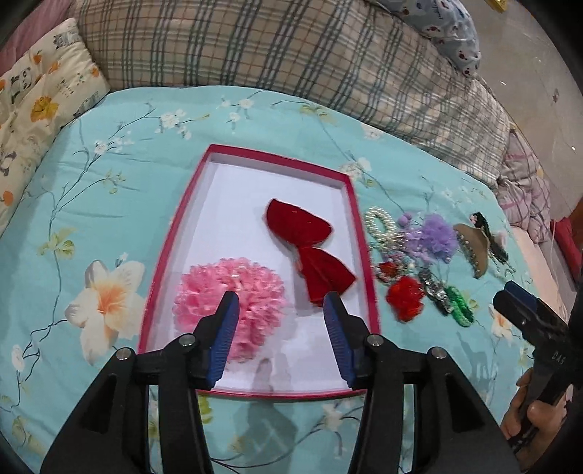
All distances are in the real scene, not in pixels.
Straight-line distance, the spot at pixel (429, 328) to the spot at pixel (182, 369): 301 mm.
From the lens, the spot at pixel (467, 174) is about 517 mm away.
The straight-line distance between the spot at pixel (414, 157) and the spot at pixel (409, 327) is 400 mm.
Depth comparison of the spot at pixel (429, 328) and the spot at pixel (182, 369): the farther is the spot at pixel (429, 328).
The estimated distance from the spot at pixel (227, 235) to the spot at pixel (251, 232) is 28 mm.
From where the picture was taken, the spot at pixel (409, 327) is about 234 mm away.
